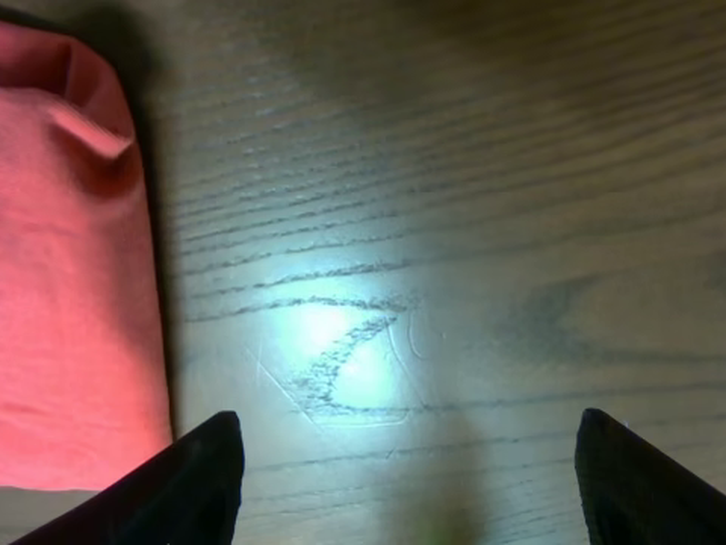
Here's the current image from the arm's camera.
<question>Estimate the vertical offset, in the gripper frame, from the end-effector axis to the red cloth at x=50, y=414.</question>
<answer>down: 6.1 cm</answer>
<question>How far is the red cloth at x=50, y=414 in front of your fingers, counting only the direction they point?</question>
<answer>approximately 7.9 cm</answer>
